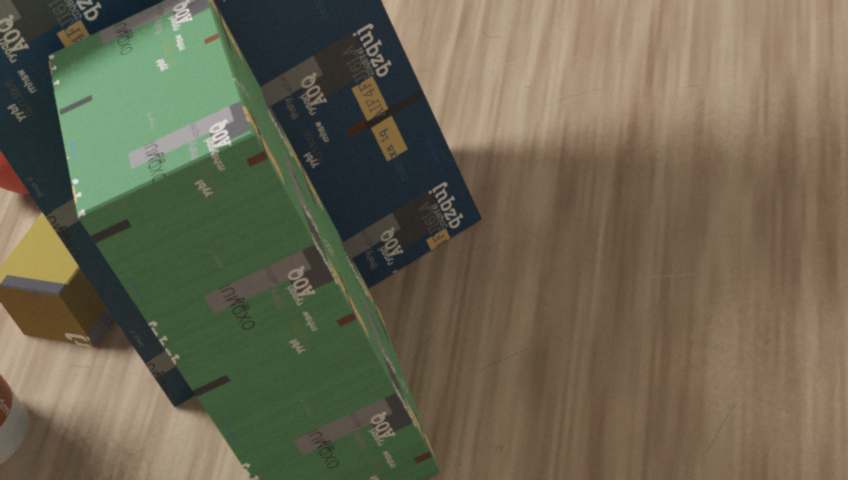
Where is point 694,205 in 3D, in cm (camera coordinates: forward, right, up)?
(75.8, 11.0, 1.4)

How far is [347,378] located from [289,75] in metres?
0.128

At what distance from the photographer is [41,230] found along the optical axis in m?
0.841

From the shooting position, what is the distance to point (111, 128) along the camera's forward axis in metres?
0.619

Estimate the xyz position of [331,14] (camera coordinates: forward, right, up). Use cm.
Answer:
(71.2, -3.5, 8.6)

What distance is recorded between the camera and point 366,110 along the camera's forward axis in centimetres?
74.2

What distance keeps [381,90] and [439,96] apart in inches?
5.17

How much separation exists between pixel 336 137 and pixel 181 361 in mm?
142

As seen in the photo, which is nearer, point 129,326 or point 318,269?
point 318,269

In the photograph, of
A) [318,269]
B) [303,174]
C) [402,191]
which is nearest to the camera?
[318,269]

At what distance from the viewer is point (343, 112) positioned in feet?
2.421

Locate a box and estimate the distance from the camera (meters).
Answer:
(232, 250), 0.615 meters

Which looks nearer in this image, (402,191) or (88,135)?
(88,135)

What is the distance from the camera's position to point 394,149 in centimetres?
75.8

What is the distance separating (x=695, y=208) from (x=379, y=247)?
13.2 centimetres

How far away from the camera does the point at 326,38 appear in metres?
0.717

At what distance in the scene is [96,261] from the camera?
2.382ft

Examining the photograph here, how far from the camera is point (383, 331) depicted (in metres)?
0.746
